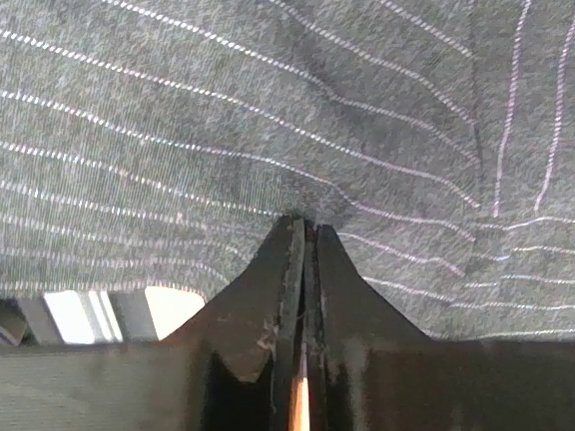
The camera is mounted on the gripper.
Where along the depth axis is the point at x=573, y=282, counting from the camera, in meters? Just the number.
0.178
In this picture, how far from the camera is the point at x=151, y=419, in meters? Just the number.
0.033
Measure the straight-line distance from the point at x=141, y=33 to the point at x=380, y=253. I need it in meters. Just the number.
0.079
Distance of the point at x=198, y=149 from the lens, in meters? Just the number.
0.138
